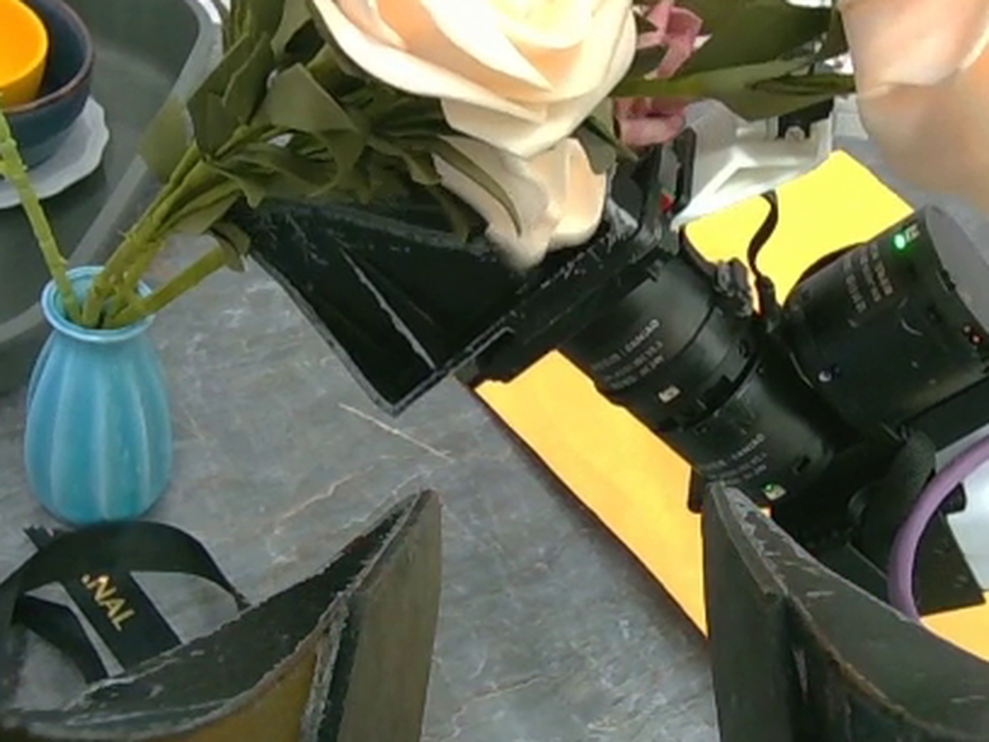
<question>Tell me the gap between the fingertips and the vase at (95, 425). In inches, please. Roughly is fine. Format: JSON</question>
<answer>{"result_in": 12}</answer>
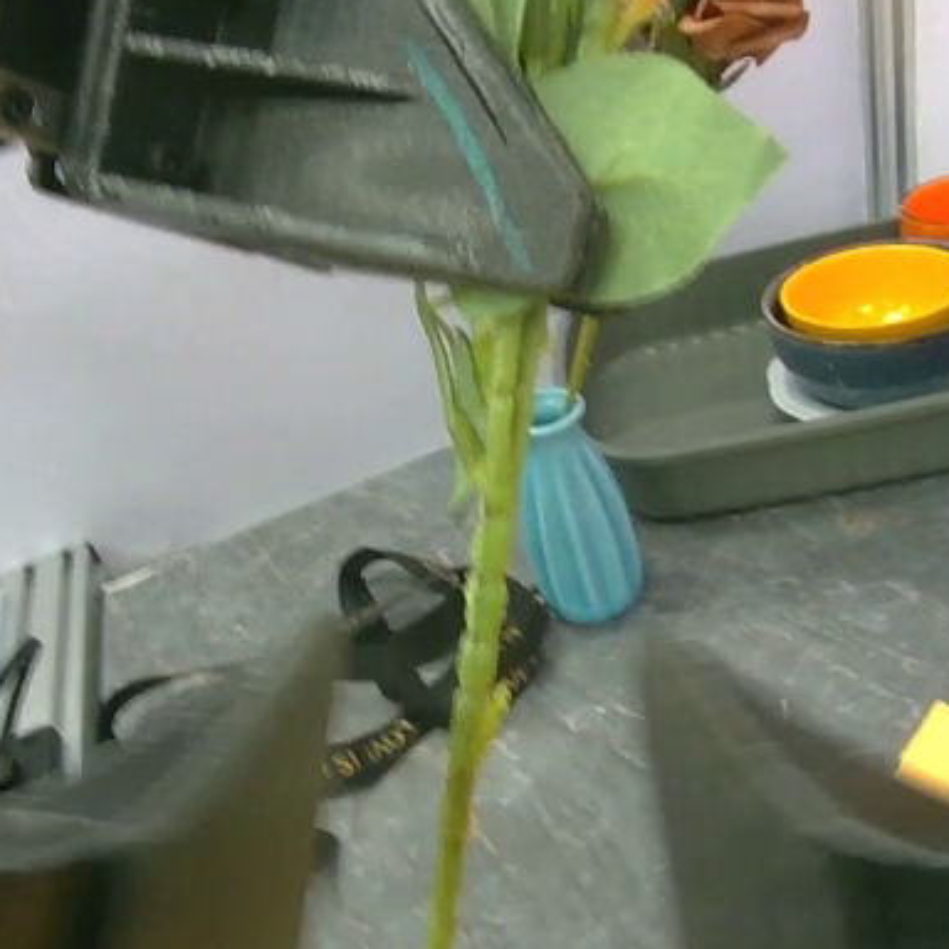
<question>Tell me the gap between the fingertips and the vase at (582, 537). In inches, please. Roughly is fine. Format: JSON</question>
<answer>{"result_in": 13}</answer>
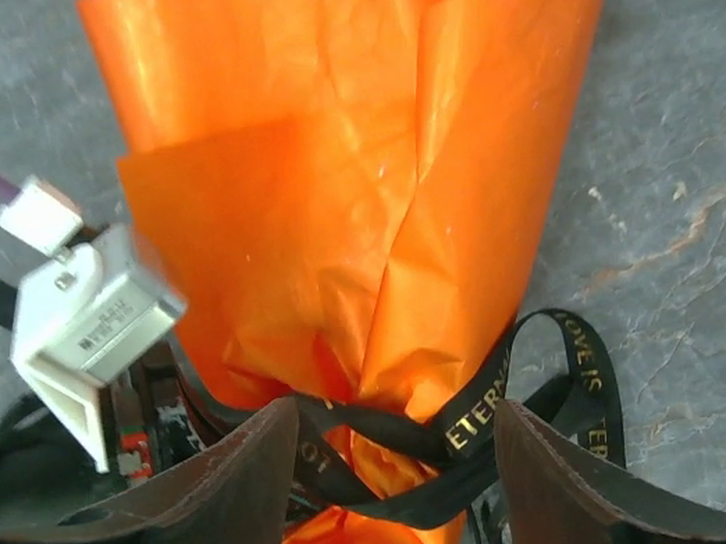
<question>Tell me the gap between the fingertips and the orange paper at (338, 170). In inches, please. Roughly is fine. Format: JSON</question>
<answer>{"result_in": 6}</answer>
